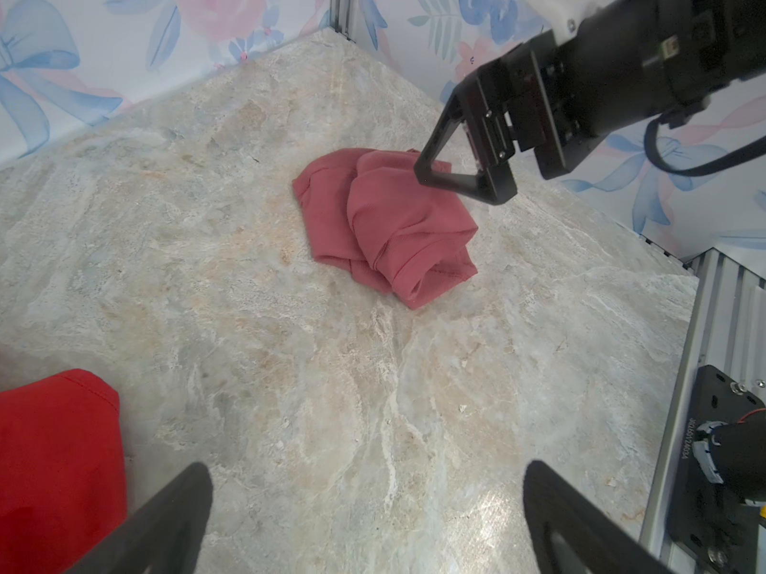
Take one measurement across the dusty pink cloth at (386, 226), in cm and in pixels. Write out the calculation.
True size ≈ 20.6 cm
Opposite edges: (341, 149), (430, 301)
Size in the image = sqrt((430 - 341)^2 + (301 - 149)^2) = 176 px
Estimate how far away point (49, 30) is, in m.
0.340
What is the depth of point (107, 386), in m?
0.256
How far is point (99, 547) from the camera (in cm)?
6.3
